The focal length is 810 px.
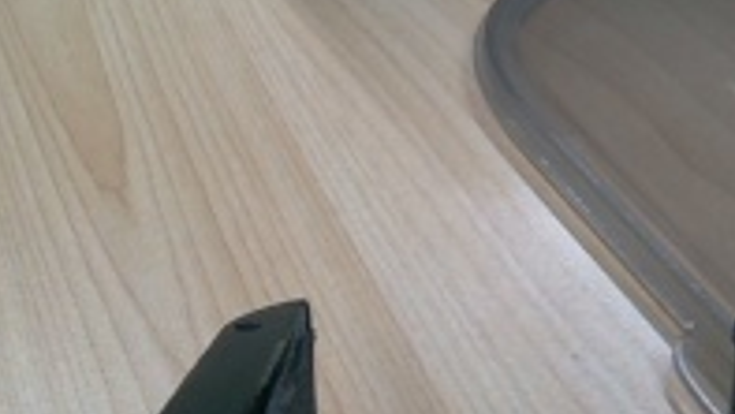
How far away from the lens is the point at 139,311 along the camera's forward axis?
163 mm

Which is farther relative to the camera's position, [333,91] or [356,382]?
[333,91]

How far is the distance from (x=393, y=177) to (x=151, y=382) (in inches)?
2.52

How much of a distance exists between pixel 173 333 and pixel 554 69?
101mm

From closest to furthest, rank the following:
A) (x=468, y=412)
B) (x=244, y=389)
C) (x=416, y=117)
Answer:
(x=244, y=389) < (x=468, y=412) < (x=416, y=117)

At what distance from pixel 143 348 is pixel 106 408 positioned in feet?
0.043

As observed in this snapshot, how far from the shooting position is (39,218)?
0.182m

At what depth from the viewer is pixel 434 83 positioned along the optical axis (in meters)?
0.190

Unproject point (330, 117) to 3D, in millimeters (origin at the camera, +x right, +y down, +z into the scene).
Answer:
(-8, -20, 188)

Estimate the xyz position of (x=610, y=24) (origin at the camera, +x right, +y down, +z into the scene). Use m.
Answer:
(0.058, -0.043, 0.193)

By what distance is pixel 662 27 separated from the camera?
0.624 ft

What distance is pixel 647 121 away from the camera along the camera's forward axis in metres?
0.174

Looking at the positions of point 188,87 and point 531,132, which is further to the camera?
point 188,87

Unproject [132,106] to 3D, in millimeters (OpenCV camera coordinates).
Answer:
(-54, -23, 200)

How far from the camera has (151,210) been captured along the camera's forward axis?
17.9 cm

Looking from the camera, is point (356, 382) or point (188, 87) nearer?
point (356, 382)

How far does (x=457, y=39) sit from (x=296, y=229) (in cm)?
6.4

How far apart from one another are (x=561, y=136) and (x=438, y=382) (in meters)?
0.063

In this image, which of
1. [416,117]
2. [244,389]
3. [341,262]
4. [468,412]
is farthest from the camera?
[416,117]

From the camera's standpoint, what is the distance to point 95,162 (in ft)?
0.623

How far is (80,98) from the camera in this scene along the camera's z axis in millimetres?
203

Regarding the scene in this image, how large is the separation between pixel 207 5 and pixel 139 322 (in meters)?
0.093

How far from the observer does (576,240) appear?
15.8 centimetres
